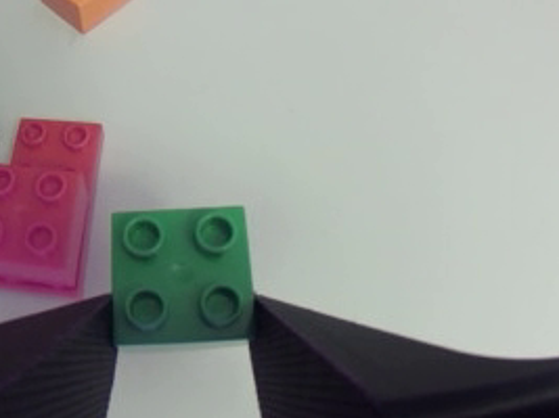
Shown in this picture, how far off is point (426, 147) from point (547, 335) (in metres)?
0.105

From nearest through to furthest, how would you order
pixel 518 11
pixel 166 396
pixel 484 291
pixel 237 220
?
pixel 237 220 < pixel 166 396 < pixel 484 291 < pixel 518 11

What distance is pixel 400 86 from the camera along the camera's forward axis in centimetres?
20.8

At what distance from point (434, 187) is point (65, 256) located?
0.483 feet

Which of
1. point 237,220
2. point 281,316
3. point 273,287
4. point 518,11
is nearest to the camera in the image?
point 281,316

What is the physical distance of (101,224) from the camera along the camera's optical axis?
0.158m

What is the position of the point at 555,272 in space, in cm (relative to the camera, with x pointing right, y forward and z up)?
(13.5, 20.2, -3.2)

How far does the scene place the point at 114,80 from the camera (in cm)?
17.5

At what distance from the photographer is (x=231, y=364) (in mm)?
156

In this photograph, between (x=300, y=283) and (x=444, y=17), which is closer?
(x=300, y=283)

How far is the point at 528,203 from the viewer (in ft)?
0.685

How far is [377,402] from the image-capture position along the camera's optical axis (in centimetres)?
4.7

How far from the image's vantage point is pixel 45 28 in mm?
175

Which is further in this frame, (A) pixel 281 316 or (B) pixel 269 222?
(B) pixel 269 222

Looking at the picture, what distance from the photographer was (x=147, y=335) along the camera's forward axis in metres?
0.101

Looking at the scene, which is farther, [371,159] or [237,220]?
[371,159]

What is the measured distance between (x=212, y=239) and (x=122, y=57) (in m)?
0.108

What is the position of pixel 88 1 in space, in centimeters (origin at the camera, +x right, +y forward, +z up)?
(-7.3, 16.4, 8.3)

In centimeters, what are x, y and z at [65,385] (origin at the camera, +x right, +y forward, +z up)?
(-3.1, 6.4, -2.8)

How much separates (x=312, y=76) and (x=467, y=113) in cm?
7.9

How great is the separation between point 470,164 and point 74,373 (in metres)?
0.188

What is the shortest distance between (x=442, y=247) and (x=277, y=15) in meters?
0.124

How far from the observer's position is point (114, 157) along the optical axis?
16.6cm
